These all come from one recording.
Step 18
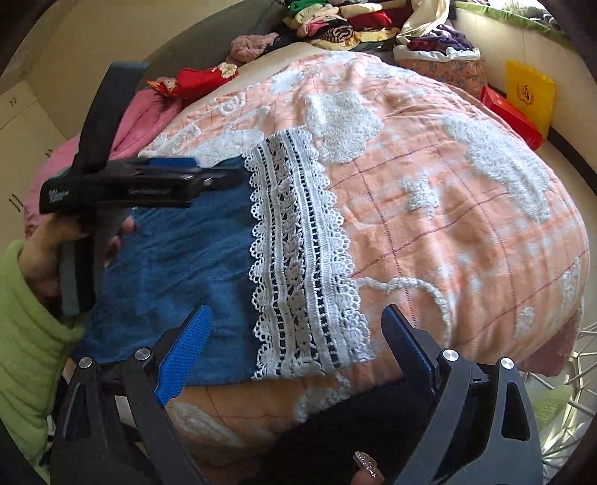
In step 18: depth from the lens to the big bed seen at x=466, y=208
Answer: 12.8 cm.
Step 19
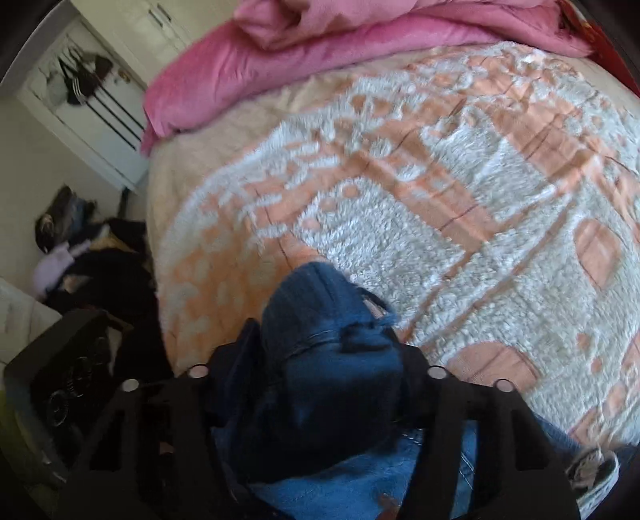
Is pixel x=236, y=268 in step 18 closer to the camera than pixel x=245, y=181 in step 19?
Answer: Yes.
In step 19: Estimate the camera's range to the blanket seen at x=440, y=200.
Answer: 14.5 cm.
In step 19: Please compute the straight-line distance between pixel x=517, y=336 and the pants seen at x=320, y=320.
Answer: 10.6 cm.
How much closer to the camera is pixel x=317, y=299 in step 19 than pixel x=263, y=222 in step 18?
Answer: 8.1 cm.
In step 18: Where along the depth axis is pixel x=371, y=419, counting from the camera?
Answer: 9.6 cm.
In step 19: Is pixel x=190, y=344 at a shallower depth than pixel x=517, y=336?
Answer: No.
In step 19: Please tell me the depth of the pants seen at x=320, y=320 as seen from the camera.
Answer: 8.6 cm.
